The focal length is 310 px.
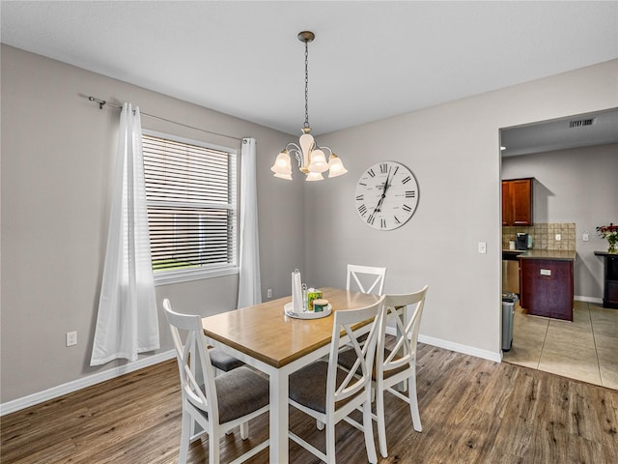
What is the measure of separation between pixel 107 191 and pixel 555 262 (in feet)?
18.1

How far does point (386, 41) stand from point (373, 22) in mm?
244

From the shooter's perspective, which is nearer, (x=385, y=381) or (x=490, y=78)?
(x=385, y=381)

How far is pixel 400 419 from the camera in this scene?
2170mm

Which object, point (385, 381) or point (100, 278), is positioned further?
point (100, 278)

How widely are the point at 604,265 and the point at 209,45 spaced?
248 inches

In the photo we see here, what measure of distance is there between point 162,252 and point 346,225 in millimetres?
2285

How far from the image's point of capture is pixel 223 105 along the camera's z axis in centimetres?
339

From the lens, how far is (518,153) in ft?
18.0

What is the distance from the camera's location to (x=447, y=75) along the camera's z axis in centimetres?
274

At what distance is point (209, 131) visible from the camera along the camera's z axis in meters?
3.48

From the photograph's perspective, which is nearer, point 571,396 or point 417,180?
point 571,396

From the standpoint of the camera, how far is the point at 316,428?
2051 millimetres

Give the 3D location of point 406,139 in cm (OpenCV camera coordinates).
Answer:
(114, -109, 365)

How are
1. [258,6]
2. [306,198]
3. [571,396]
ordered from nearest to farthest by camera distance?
[258,6] < [571,396] < [306,198]

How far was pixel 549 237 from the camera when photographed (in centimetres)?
544

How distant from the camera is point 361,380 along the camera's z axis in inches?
68.8

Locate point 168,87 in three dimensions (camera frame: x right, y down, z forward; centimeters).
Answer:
(-133, -137, 295)

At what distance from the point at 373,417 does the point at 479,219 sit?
2.21 m

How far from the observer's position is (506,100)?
2.98 m

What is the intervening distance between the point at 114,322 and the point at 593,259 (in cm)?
680

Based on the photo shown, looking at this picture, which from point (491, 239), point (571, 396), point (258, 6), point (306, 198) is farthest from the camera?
point (306, 198)

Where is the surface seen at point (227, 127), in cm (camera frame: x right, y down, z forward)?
(-96, -123, 365)
